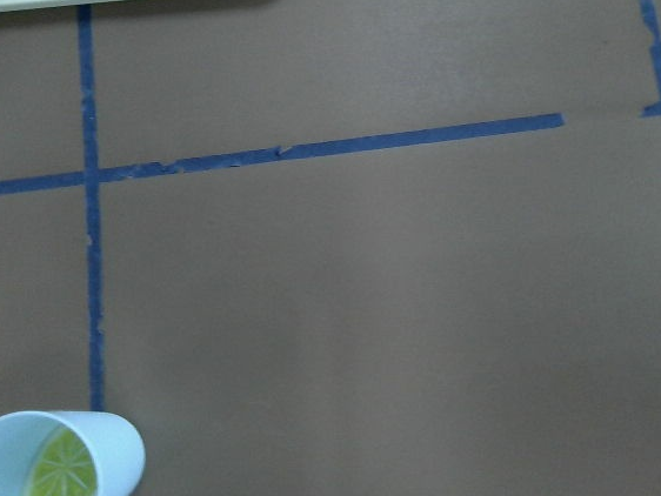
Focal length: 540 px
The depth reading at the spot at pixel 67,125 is 385 millimeters.
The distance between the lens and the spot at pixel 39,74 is 393 millimeters.
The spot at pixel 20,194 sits 378 millimeters from the camera.
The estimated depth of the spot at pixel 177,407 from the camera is 347 millimeters.
